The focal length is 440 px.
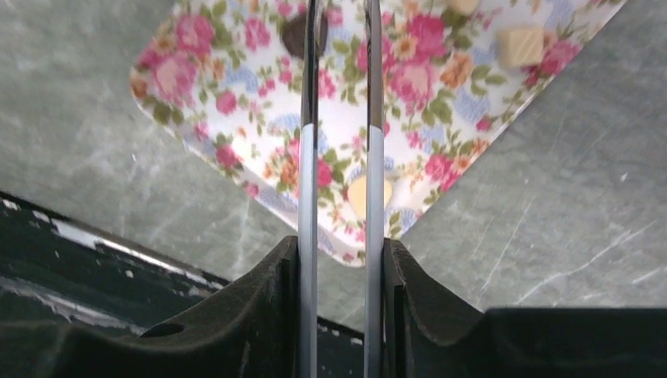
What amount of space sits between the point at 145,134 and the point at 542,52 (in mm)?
279

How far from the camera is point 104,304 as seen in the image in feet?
1.18

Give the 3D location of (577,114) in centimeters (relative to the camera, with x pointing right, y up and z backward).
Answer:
(18.2, 5.5, -31.4)

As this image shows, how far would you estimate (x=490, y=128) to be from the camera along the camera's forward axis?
0.31 meters

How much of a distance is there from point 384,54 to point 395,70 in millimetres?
13

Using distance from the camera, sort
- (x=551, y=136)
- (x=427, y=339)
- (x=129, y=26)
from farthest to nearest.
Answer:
(x=551, y=136)
(x=129, y=26)
(x=427, y=339)

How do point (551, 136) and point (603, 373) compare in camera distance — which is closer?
point (603, 373)

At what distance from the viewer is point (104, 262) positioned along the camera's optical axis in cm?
34.8

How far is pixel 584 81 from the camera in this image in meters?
0.31

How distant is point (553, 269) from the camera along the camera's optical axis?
35.4cm

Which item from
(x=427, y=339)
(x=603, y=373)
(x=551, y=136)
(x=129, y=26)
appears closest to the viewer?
(x=603, y=373)

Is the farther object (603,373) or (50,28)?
(50,28)

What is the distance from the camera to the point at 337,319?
367 millimetres

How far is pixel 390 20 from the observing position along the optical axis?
290 mm

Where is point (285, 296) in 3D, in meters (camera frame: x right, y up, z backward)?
(-0.013, -0.031, -0.126)

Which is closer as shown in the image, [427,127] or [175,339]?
[175,339]

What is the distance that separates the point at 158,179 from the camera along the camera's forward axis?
1.078ft

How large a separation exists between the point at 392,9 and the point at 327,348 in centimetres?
27.2

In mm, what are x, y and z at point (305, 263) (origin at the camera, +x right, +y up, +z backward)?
(-8, -22, -131)

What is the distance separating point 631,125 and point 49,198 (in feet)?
1.44

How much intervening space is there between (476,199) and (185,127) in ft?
0.72

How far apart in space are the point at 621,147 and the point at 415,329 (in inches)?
12.77

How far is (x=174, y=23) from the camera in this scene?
284 millimetres
